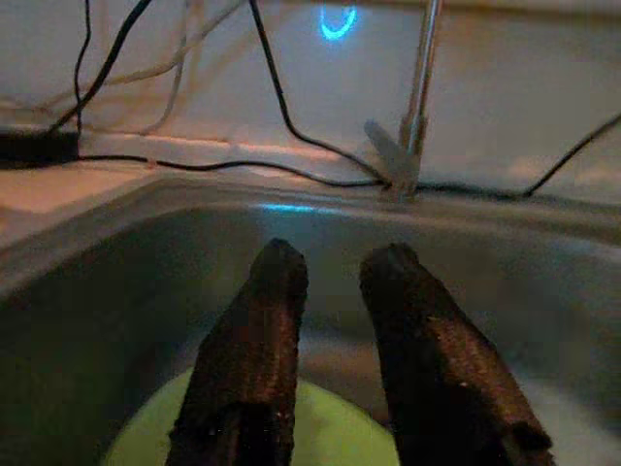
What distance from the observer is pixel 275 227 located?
392 mm

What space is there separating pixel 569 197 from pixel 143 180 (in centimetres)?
48.2

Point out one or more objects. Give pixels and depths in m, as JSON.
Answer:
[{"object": "tap", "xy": [416, 107], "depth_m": 0.389}]

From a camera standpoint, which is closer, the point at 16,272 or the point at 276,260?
the point at 276,260

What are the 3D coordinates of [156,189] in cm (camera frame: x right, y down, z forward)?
(-15.6, -3.8, 38.9)

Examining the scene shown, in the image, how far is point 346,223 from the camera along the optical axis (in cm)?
39.2

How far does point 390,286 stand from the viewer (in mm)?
80

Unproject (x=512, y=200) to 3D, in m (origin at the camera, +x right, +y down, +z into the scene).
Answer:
(0.231, -0.032, 0.442)

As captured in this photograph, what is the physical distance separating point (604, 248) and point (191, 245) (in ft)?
1.245

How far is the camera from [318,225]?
39.3cm

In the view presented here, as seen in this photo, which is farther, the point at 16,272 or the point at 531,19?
the point at 531,19

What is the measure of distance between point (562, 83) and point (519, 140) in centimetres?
6.9

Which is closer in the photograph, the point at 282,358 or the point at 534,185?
the point at 282,358

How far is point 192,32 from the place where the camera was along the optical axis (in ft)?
1.364

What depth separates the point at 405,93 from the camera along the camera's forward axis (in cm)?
42.2

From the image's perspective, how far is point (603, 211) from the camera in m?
0.432

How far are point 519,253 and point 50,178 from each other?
0.478m

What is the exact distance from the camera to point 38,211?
0.312 meters
